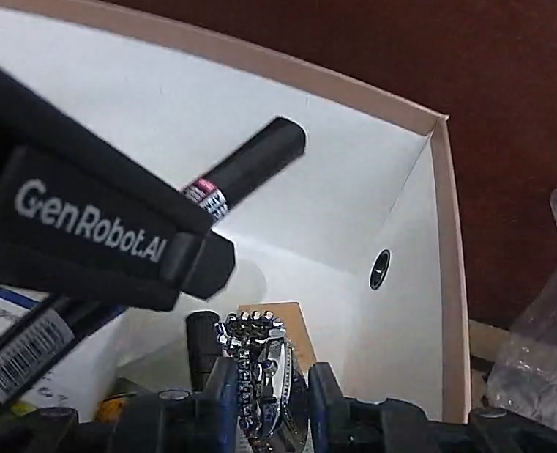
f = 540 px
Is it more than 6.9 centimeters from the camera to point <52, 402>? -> Yes.
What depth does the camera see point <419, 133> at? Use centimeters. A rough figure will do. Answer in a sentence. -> Along the camera's viewing axis, point <419, 133> is 25 centimeters out.
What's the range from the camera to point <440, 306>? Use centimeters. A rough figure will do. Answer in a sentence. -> In camera coordinates, point <440, 306> has a depth of 18 centimeters.
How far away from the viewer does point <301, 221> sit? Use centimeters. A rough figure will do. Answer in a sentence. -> The camera sees point <301, 221> at a depth of 30 centimeters.
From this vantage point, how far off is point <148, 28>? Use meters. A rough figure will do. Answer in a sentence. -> Along the camera's viewing axis, point <148, 28> is 0.25 meters out.
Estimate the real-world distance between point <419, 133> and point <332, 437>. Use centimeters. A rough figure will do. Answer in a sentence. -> The real-world distance between point <419, 133> and point <332, 437> is approximately 19 centimeters.
